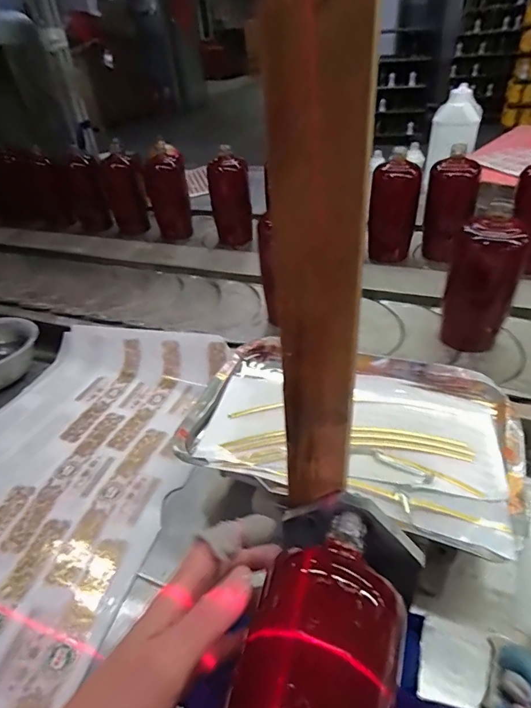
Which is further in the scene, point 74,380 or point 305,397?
point 74,380

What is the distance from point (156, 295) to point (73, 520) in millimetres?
436

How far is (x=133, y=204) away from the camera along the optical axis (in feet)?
3.32

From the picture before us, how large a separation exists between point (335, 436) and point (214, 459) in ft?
0.56

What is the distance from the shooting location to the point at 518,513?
1.068 feet

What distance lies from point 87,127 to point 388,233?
88.9 cm

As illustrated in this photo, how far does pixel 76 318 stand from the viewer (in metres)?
0.70

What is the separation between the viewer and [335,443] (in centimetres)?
25.8

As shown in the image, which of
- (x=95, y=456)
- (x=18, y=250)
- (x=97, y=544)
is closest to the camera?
(x=97, y=544)

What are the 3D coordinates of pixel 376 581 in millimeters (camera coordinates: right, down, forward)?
(65, 133, 247)

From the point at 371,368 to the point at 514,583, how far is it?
0.746ft

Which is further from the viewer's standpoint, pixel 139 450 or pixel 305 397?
pixel 139 450

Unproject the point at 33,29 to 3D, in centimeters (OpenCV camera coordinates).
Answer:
(-56.6, -79.2, 102.9)

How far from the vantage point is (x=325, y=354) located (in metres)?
0.22

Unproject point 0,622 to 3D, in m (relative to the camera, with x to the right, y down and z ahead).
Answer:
(-0.215, 0.218, 0.348)

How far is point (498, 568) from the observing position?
0.36m

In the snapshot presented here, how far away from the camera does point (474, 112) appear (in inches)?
38.09

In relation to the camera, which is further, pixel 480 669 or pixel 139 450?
pixel 139 450

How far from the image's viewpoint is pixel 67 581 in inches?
14.64

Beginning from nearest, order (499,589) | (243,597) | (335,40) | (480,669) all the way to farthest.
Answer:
(335,40), (243,597), (480,669), (499,589)

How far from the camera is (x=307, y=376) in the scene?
0.775 feet

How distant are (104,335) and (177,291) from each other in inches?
6.76

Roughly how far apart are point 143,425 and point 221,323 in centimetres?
21.2
